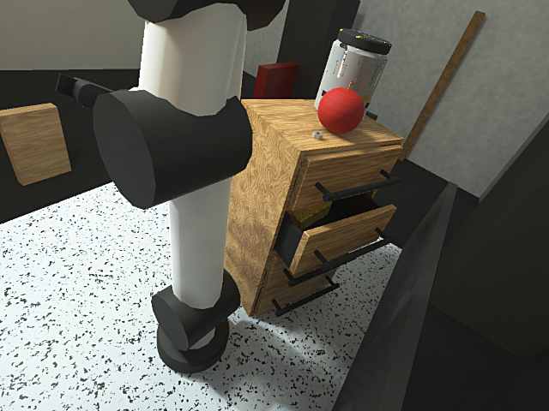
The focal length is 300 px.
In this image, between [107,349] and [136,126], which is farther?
[107,349]

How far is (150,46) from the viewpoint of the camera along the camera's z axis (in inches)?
8.86

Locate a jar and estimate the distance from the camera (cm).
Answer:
(355, 64), 43.0 cm

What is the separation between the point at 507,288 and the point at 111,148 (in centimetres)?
180.6

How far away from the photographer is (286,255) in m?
0.469

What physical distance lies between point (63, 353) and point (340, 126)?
568 millimetres

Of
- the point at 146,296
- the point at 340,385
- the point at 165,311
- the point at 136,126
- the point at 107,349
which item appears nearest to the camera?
the point at 136,126

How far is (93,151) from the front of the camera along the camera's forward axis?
214.1 cm

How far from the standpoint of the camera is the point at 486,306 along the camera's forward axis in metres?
1.537

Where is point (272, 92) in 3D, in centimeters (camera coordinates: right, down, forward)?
(-2.0, -103.1, 270.5)

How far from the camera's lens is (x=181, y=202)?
32.4 cm

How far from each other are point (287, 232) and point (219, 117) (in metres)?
0.242

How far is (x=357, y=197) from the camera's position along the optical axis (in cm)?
57.9

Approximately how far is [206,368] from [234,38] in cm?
50.0

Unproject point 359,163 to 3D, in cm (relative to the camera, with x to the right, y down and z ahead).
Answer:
(12.9, -6.4, 44.7)

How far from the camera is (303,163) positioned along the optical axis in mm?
391

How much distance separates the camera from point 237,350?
0.549 metres

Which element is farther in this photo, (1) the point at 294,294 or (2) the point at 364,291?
(2) the point at 364,291
